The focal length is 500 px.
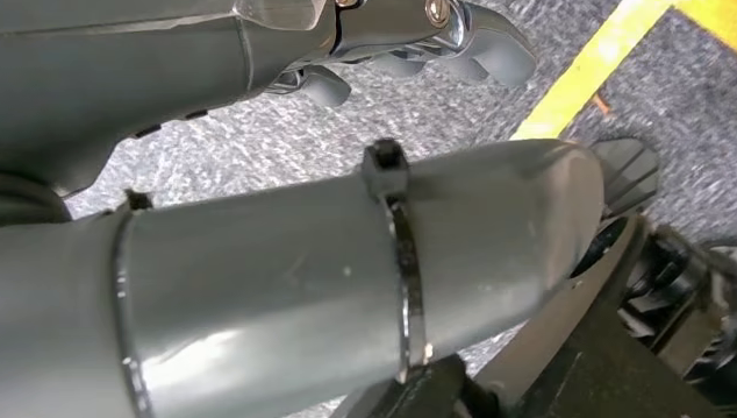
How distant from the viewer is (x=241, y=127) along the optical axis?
33.21 inches

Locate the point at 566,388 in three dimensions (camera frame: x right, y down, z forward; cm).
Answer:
(7.5, 6.7, 18.3)

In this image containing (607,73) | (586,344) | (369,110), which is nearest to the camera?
(586,344)

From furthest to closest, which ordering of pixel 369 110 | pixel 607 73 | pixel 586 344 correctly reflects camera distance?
pixel 369 110, pixel 607 73, pixel 586 344

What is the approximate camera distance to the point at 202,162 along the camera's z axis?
905mm

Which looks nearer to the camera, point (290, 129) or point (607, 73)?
point (607, 73)

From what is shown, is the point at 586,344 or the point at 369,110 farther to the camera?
the point at 369,110

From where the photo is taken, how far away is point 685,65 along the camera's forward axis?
523 millimetres

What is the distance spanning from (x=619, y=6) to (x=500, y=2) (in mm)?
135

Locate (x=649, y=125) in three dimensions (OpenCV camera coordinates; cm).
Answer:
(32.7, -9.7, 55.6)

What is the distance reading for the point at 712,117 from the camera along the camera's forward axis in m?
0.525

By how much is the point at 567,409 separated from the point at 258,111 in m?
0.722

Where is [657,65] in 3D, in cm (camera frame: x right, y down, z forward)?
(32.5, -16.1, 53.5)

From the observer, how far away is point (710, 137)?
531 millimetres

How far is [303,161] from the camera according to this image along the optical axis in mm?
804

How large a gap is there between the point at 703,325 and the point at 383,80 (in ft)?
1.828

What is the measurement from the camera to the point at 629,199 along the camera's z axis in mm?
581

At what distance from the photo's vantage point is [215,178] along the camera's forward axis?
2.962 feet

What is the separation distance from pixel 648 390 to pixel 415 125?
0.541m

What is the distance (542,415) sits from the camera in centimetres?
17.5

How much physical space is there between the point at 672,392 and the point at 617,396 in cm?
2.8

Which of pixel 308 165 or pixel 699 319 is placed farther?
pixel 308 165

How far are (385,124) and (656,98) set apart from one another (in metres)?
0.349
